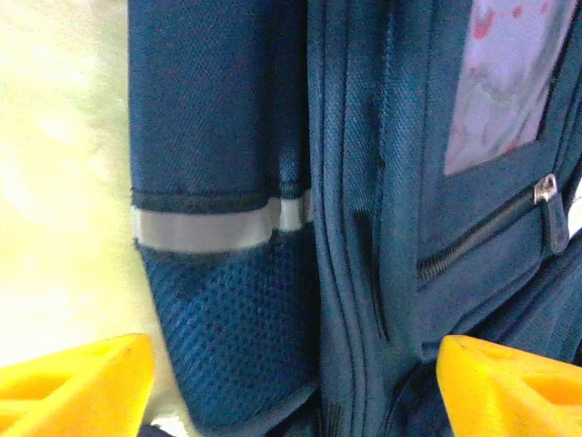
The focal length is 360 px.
Give the distance from the end effector fingertips to the backpack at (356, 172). No need to be exact. Tell me briefly.
Distance from the fingertips to the backpack: 5 cm.
Give the distance from the end effector fingertips to the zip at (544, 196). No need to be exact. Tell me briefly.
Distance from the fingertips to the zip at (544, 196): 15 cm.
